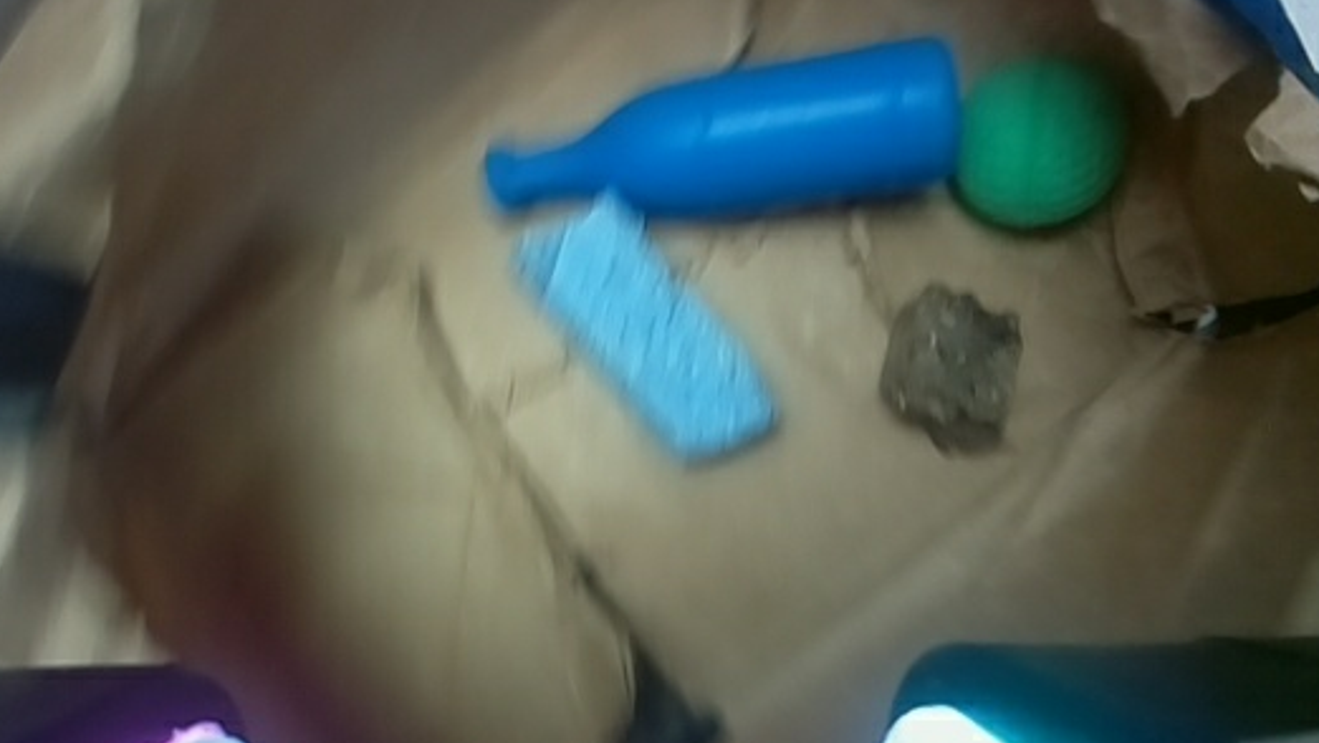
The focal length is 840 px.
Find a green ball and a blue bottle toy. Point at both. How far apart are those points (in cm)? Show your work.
Green ball: pixel (1042, 142), depth: about 18.5 cm
Blue bottle toy: pixel (756, 135), depth: about 18.5 cm
Difference in the image plane: about 6.7 cm
Depth difference = 18.5 - 18.5 = 0.0 cm
Straight-line distance = sqrt(difference in the image plane^2 + depth difference^2) = sqrt(6.7^2 + 0.0^2) = 6.7 cm
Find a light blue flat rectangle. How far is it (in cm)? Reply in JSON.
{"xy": [645, 332], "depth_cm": 19.3}
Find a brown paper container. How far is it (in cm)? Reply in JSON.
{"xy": [289, 188], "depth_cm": 21.8}
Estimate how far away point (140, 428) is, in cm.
22.5
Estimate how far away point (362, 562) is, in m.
0.219
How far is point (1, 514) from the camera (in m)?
0.126
